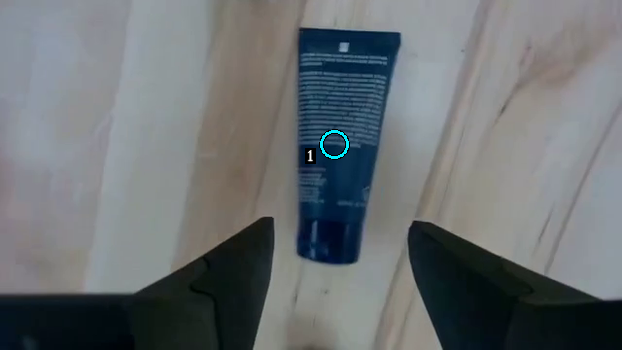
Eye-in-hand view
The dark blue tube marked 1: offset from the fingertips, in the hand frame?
Move 0.1 cm left, 2.2 cm up and 3.2 cm forward.
